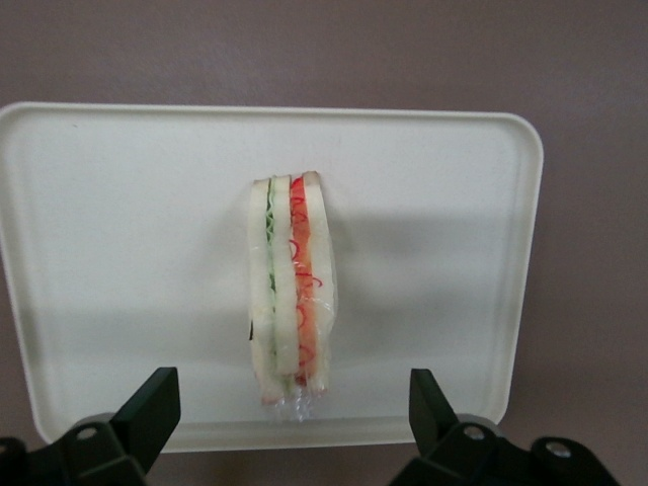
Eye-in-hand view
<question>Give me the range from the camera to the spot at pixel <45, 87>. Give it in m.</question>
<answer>0.255 metres</answer>
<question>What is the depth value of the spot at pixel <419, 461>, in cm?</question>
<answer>8.7 centimetres</answer>
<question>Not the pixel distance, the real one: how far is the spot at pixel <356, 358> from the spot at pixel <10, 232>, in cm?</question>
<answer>27.0 centimetres</answer>
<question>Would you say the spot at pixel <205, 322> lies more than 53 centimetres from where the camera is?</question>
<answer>no</answer>
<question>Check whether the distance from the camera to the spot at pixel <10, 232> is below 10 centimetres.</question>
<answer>no</answer>
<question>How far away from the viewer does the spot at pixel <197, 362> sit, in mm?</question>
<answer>310 millimetres</answer>
